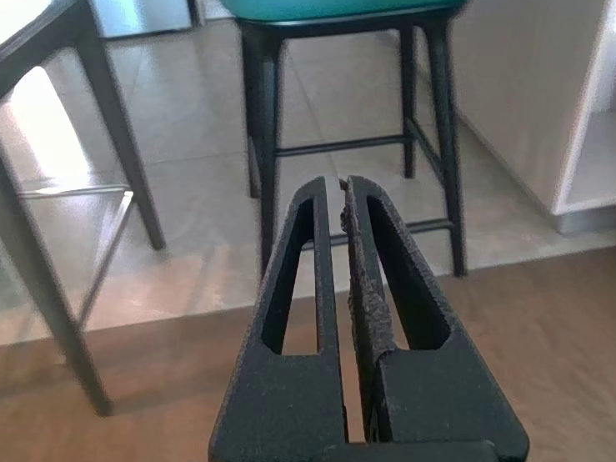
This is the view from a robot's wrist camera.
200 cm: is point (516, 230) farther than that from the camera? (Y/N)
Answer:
N.
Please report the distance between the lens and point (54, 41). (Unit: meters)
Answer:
0.752 m.
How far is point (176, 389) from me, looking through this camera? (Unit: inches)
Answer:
36.9 in.
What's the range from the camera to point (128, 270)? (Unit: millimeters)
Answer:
1173 mm.
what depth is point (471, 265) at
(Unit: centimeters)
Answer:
111.4 cm.
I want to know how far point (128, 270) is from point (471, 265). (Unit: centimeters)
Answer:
72.6 cm.
